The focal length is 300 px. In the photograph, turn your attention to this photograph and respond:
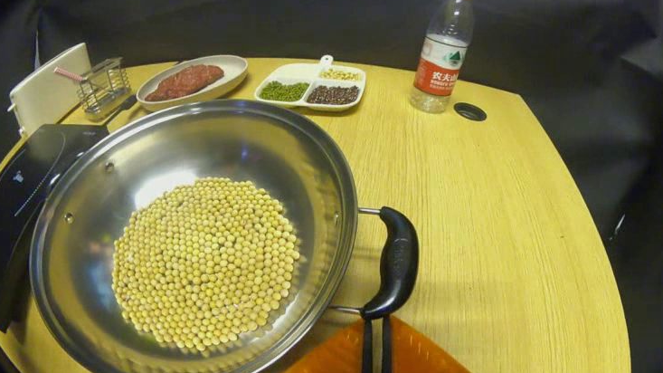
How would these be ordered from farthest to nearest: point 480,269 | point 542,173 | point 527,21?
1. point 527,21
2. point 542,173
3. point 480,269

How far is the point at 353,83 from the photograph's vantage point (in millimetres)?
431

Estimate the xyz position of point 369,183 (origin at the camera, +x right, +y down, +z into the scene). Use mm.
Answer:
(39, -4, 294)

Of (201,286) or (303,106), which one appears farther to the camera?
(303,106)

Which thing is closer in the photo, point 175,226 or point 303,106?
point 175,226

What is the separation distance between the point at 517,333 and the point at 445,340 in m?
0.065

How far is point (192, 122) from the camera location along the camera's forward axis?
257 millimetres

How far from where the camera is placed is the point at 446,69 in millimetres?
340

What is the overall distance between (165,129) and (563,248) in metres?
0.428

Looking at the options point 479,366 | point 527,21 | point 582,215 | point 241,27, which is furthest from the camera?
point 241,27

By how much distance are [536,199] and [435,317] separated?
206mm

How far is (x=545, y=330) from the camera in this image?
163 millimetres

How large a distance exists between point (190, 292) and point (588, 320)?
0.342 m

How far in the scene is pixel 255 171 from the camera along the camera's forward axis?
25.7cm

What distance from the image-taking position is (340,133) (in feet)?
1.174

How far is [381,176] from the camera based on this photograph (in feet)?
0.987

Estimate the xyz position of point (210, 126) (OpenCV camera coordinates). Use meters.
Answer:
(-0.119, -0.066, 0.260)

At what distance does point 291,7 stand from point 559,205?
0.593 meters

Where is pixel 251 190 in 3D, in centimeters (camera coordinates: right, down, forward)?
(-7.1, 0.3, 25.1)

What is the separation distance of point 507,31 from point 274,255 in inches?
21.93

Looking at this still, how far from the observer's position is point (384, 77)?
49.2 centimetres

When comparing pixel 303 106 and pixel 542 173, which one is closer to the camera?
pixel 542 173

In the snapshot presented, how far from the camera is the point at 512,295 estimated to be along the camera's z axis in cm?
19.3
